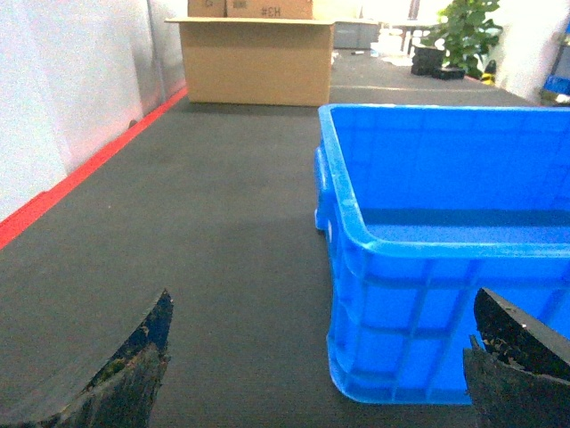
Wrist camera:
[request] Compared with the point at (138, 318), is the point at (349, 385) closer to the camera? (Y/N)
[reply] N.
[request] For my depth test, please say which of the point at (518, 209) and the point at (329, 57) is the farther object. Reply in plain English.
[reply] Of the point at (518, 209) and the point at (329, 57), the more distant from the viewpoint is the point at (329, 57).
[request] What is the direct line distance between the point at (329, 62) and the point at (329, 57)? [mm] No need to be exact. Reply in plain English.
[reply] Taking depth into account, the point at (329, 62) and the point at (329, 57) are 15 mm apart.
[request] Please report the distance between the lens and the point at (435, 153). [mm] No need to be exact. Reply in plain English.
[reply] The distance from the camera to the point at (435, 153) comes out to 511 mm.
